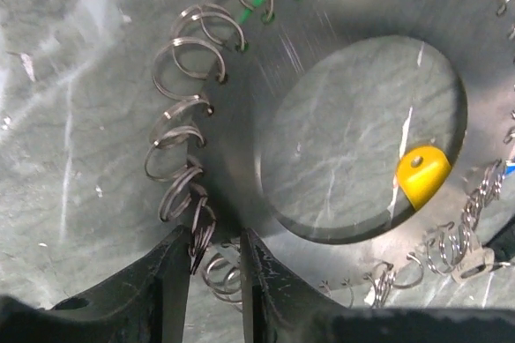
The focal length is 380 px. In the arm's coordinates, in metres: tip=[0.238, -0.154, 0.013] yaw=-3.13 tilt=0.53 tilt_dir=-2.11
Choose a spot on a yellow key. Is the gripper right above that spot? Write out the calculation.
Yellow key: pixel (424, 167)
Where the gripper would land: (212, 228)
Error right in the image ~ 0.094 m
Error up in the image ~ 0.019 m
Image right, in the arm's axes = (cos(yaw), sin(yaw)) = (cos(-3.13), sin(-3.13)) = (-1.000, -0.012)
Image up, in the arm's axes = (-sin(yaw), cos(yaw)) = (0.012, -1.000)
Move = error right * image right + error up * image up = 0.094 * (-1.000, -0.012) + 0.019 * (0.012, -1.000) = (-0.094, -0.020) m
Goal = tip + move = (0.238, -0.154) + (-0.094, -0.020) = (0.144, -0.174) m
Length of the move = sqrt((-0.094)**2 + (-0.020)**2) = 0.096 m
Lined up (within 0.02 m)? 0.096 >= 0.02, so no
